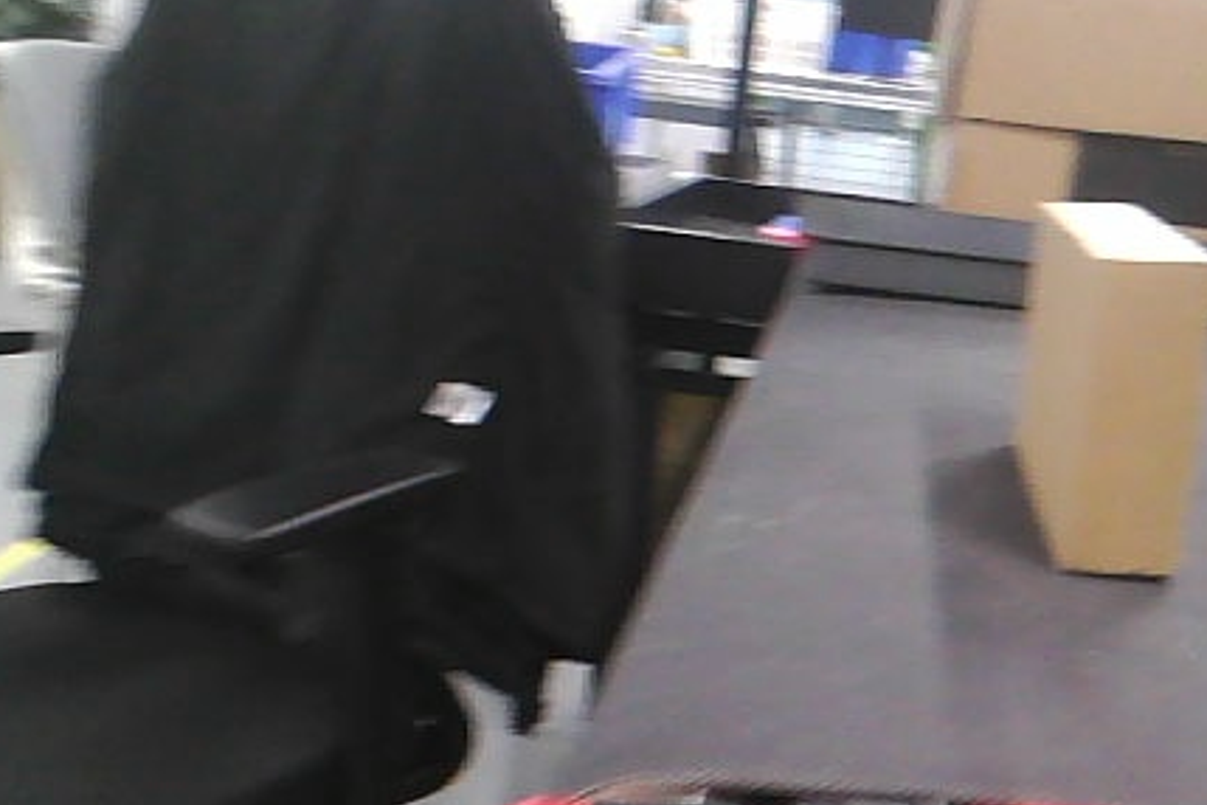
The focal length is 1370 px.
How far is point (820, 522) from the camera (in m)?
0.696
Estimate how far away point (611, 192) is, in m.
1.243
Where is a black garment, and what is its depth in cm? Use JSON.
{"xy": [353, 204], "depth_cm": 115.5}
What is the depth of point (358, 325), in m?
1.144
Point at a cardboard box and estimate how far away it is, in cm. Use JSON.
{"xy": [1045, 49], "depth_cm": 123.3}
